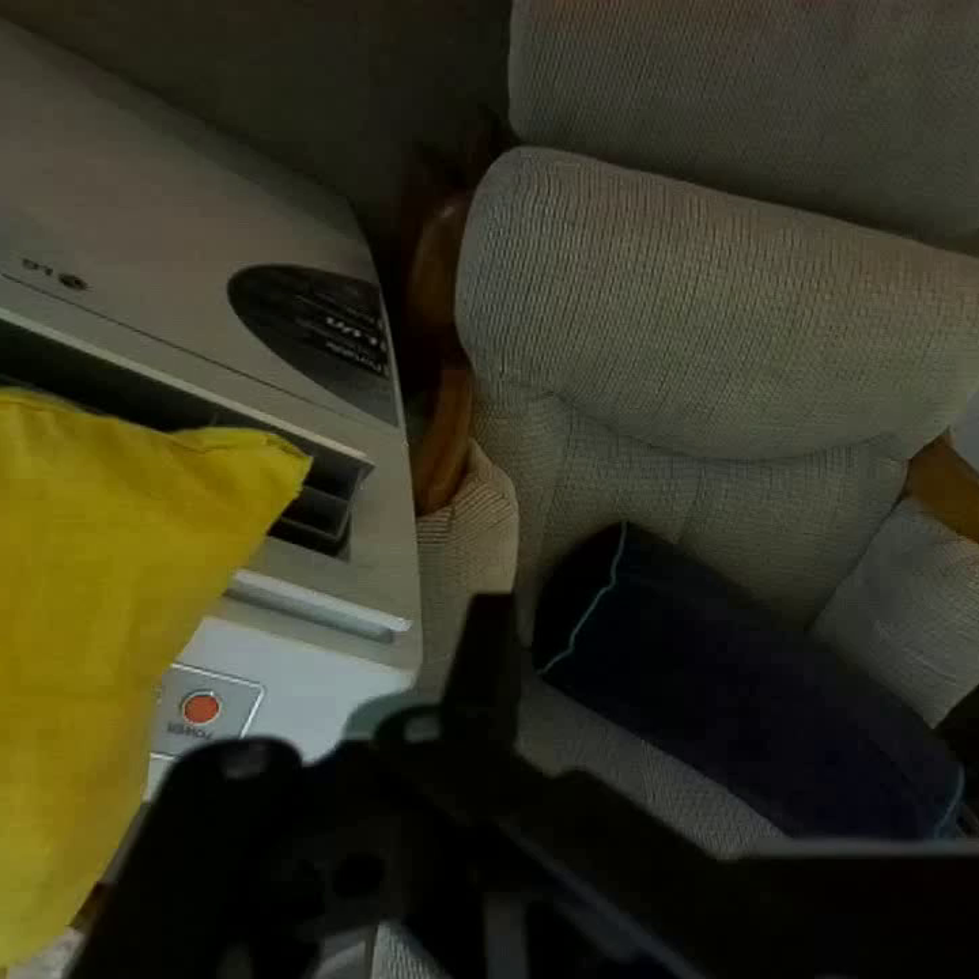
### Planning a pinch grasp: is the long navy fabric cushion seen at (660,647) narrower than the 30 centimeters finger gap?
yes

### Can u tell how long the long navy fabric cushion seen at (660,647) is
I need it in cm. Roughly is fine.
47 centimeters

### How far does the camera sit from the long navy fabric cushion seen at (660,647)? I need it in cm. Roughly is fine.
89 centimeters

